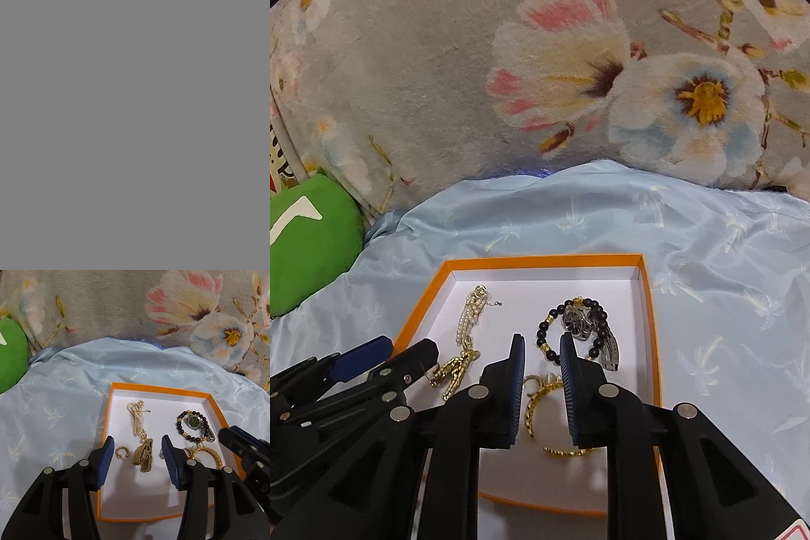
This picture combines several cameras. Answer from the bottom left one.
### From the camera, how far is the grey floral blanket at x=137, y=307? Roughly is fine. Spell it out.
twenty-four centimetres

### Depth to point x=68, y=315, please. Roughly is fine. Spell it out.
twenty-four centimetres

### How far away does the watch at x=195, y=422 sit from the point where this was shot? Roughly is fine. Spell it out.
twenty-one centimetres

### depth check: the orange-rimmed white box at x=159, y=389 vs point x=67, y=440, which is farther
the orange-rimmed white box at x=159, y=389

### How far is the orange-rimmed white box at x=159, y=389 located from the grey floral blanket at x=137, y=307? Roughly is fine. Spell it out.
twenty centimetres

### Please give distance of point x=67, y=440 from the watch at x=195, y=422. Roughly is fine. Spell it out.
twenty-one centimetres

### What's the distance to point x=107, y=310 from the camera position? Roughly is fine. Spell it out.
twenty-four centimetres

